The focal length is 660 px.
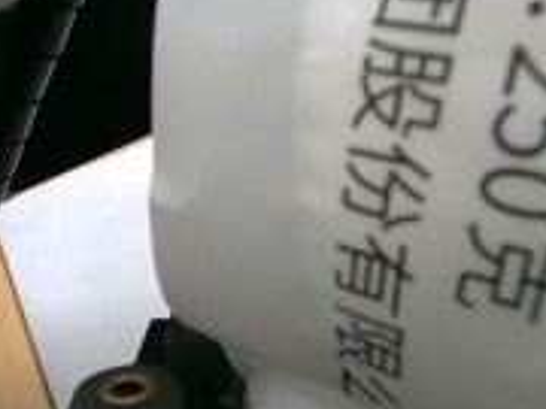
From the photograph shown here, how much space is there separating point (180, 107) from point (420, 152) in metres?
0.027

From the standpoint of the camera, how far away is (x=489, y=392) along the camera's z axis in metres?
0.058

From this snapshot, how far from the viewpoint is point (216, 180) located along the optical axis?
0.223 feet

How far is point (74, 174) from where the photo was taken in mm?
424

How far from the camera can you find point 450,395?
61mm

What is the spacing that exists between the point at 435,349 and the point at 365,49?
1.07 inches

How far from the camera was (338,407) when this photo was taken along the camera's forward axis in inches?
2.93

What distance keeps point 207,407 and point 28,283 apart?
28.1 centimetres

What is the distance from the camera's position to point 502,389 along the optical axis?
0.057 m

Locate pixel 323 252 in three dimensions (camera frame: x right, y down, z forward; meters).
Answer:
(0.005, 0.005, 0.062)

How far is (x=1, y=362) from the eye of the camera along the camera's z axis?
0.983ft

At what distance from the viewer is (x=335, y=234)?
0.061 metres

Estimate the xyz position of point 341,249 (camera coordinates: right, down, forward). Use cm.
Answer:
(0.6, 0.4, 6.1)

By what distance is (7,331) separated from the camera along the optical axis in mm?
316

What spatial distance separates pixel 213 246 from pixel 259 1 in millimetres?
25

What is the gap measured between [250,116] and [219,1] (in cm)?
1.2

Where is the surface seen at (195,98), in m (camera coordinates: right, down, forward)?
(-0.008, -0.011, 0.068)

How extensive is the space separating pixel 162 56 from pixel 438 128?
0.031 metres
